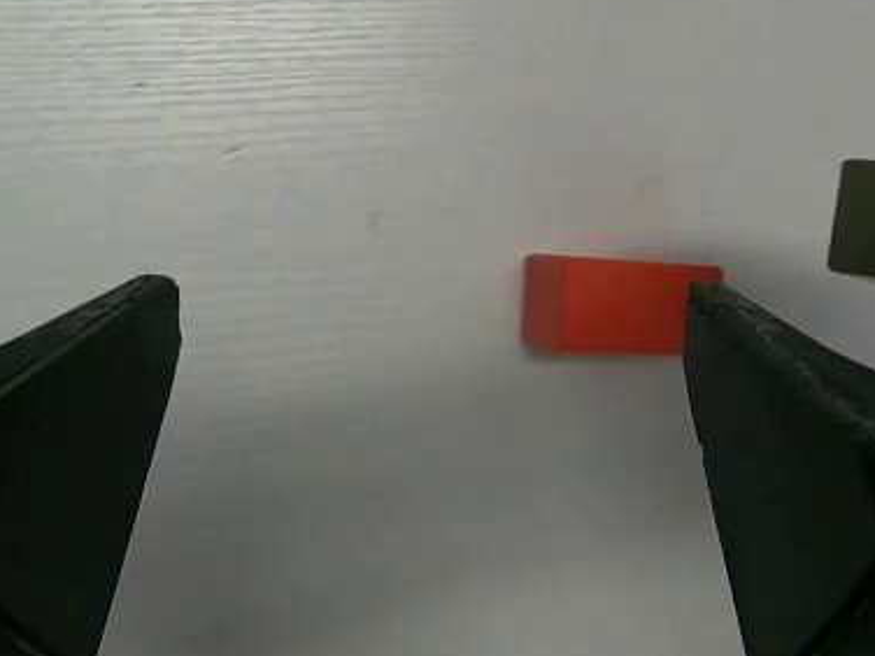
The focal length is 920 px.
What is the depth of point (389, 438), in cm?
29.2
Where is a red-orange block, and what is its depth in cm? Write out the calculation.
Location: (587, 305)
Endpoints: (617, 354), (624, 262)
Apparent span = sqrt((624 - 617)^2 + (354 - 262)^2) = 92 px
Real span ≈ 2.9 cm
Distance = focal length * real span / apparent span = 920 * 2.9 / 92 = 29.0 cm
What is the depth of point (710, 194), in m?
0.337
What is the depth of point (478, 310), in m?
0.304
